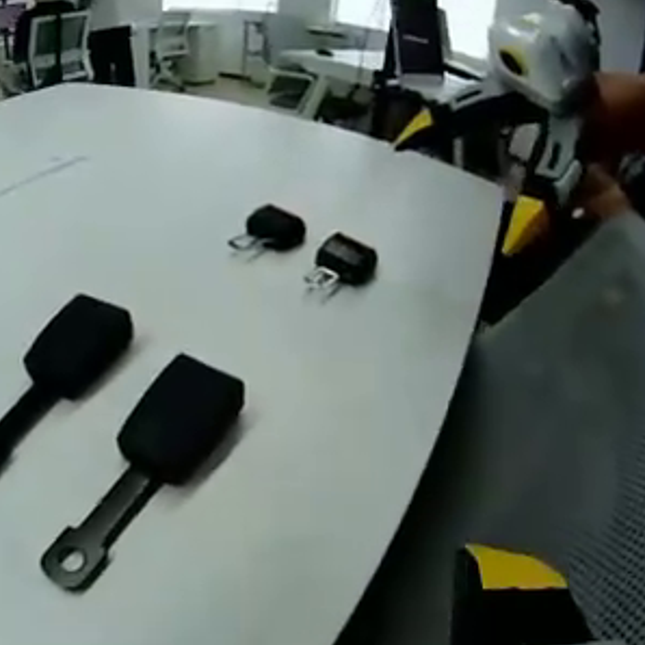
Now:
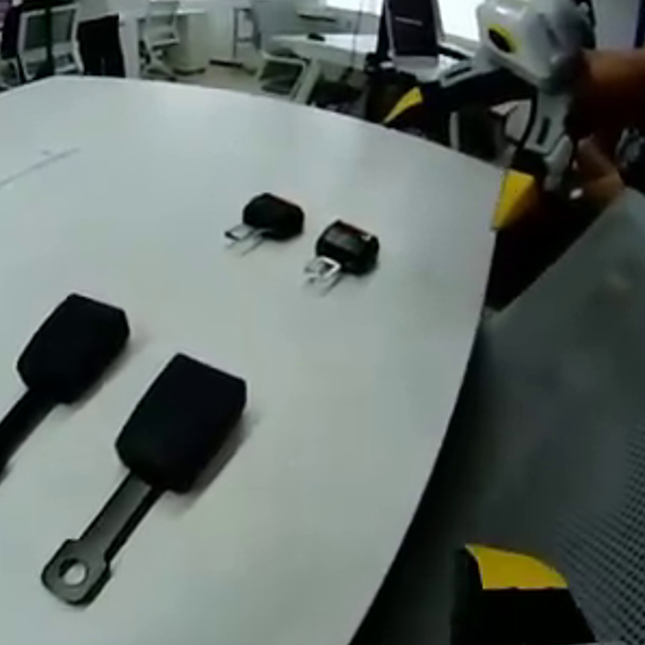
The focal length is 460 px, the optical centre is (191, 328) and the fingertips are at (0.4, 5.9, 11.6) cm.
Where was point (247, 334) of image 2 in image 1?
[248, 338]
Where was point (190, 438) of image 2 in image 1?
[188, 434]
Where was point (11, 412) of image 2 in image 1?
[16, 405]
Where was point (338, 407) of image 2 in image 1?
[333, 411]
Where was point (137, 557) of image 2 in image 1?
[135, 546]
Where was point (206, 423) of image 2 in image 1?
[205, 420]
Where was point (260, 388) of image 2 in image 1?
[258, 389]
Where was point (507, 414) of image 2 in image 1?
[499, 421]
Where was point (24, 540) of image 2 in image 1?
[25, 528]
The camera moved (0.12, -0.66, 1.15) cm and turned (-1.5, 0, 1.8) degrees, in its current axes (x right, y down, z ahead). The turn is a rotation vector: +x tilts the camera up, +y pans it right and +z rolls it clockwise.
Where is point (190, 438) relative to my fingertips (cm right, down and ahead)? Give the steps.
Same point in image 1: (188, 434)
Lens distortion: small
With the camera's turn undone = (188, 434) rotated by (1.5, 0, -1.8) degrees = (191, 421)
Parallax in y = 421 - 438 = -17 px
Pixels from centre = 421 - 328 = 93 px
Depth = (focal length * move down - pixels from centre * move ahead) / parallax = (460 * (-0.66) - 93 * 1.15) / (-17) = (-303.6 - 106.95) / (-17) = -410.55 / (-17) = 24.2 cm
Right of the camera = (x - centre x) * depth / focal length = (190 - 191) * 24.2 / 460 = -0.1 cm
Down from the camera = (y - centre y) * depth / focal length = (438 - 328) * 24.2 / 460 = 5.8 cm
From the fingertips = (right, down, depth) - fingertips = (-0.1, 5.8, 24.2) - (0.4, 5.9, 11.6) = (-0.5, -0.1, 12.6) cm
Between the fingers? no
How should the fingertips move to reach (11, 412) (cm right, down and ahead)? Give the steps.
Same point in image 1: (16, 405)
Lens distortion: large, but it mostly cancels out here
With the camera's turn undone = (16, 405) rotated by (1.5, 0, -1.8) degrees = (19, 398)
Parallax in y = 398 - 412 = -14 px
Pixels from centre = 398 - 328 = 70 px
Depth = (focal length * move down - pixels from centre * move ahead) / parallax = (460 * (-0.66) - 70 * 1.15) / (-14) = (-303.6 - 80.5) / (-14) = -384.1 / (-14) = 27.4 cm
Right of the camera: about -11.5 cm
Down from the camera: about 5.3 cm
From the fingertips = (right, down, depth) - fingertips = (-11.5, 5.3, 27.4) - (0.4, 5.9, 11.6) = (-11.9, -0.6, 15.8) cm
Between the fingers? no
